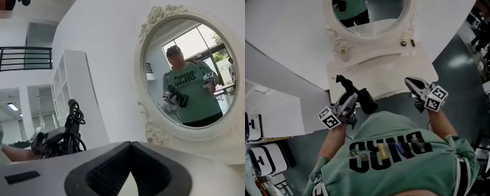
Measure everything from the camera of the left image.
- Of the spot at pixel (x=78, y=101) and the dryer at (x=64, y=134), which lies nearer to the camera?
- The dryer at (x=64, y=134) is the nearer one.
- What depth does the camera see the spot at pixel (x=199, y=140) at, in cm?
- 40.2 cm, roughly.
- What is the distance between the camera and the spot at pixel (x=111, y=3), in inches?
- It's about 27.6 in away.
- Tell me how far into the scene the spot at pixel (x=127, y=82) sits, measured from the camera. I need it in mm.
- It's 695 mm away.
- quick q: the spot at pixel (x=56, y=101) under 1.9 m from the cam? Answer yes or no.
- yes
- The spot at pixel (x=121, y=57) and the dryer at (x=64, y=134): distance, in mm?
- I'd say 607 mm.
